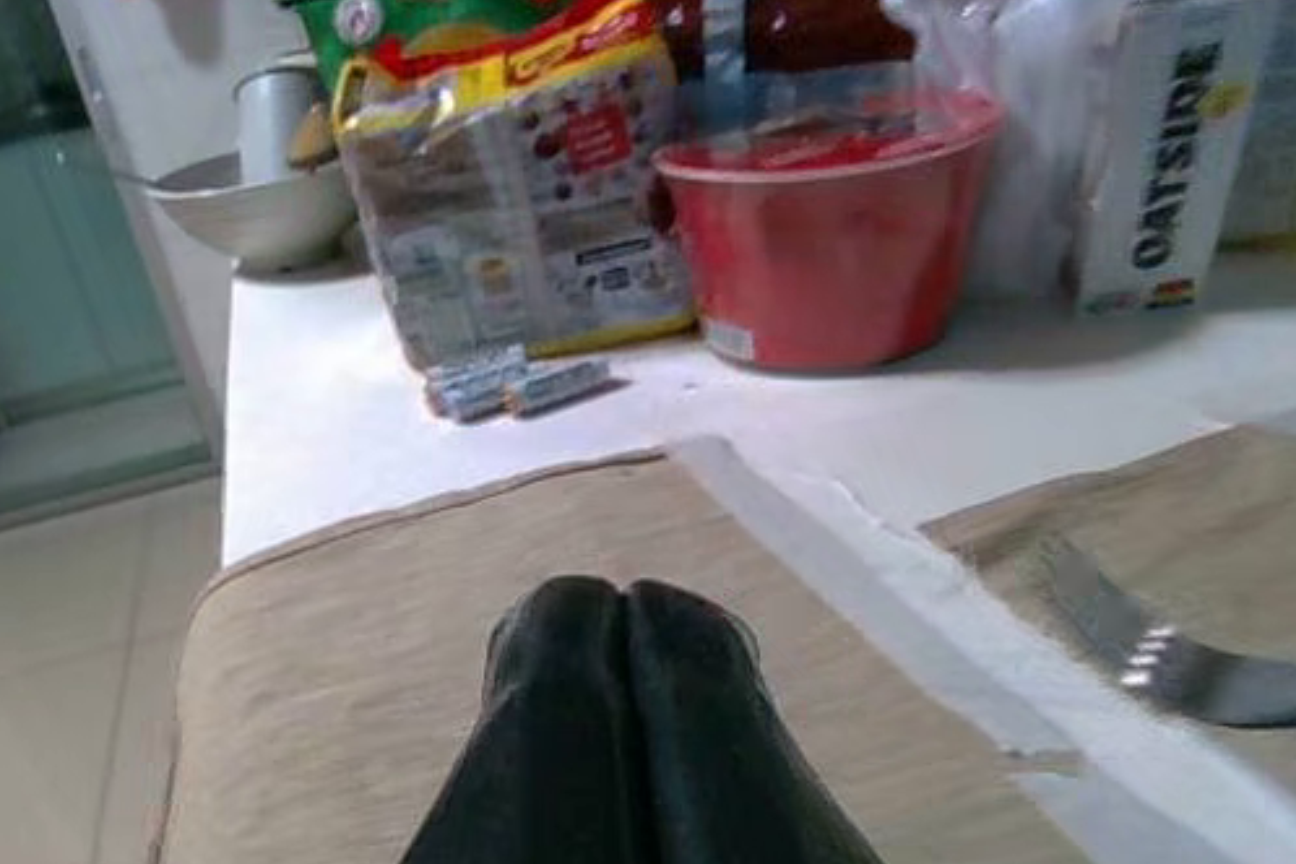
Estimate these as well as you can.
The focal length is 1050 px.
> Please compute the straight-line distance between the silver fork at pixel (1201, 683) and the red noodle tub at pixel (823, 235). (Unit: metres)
0.22
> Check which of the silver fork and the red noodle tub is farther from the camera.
red noodle tub
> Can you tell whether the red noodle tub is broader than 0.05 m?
yes
